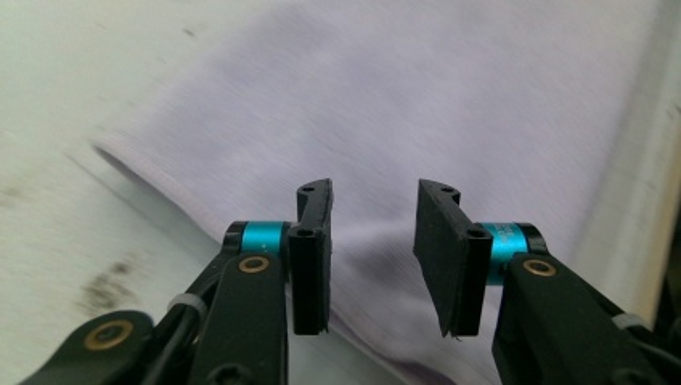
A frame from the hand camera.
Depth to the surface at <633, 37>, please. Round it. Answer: 21 centimetres
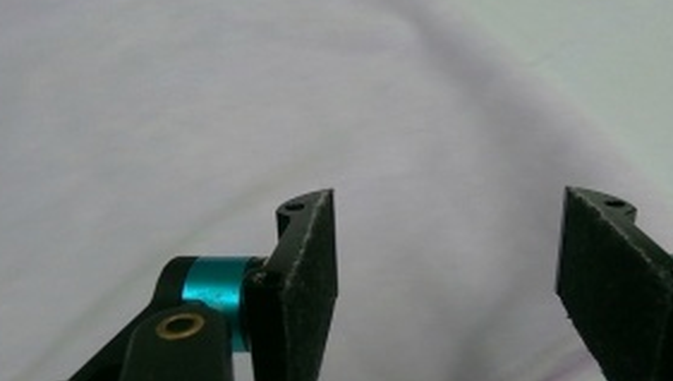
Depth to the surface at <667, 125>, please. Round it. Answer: 18 centimetres
